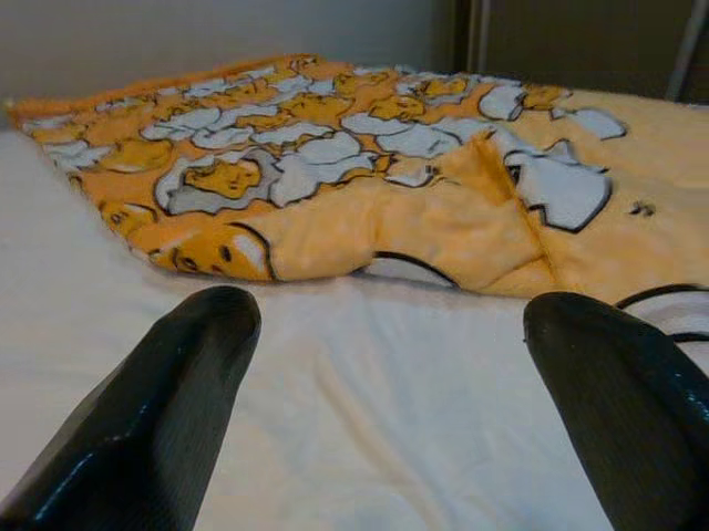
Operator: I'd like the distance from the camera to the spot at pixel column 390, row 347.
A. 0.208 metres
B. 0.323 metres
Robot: B
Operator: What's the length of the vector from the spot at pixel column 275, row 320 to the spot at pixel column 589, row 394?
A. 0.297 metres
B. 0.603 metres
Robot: A
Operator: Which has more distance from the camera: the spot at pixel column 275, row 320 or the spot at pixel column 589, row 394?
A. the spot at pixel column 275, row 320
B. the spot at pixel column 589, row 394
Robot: A
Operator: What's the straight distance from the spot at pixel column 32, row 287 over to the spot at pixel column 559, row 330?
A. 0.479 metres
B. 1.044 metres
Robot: A
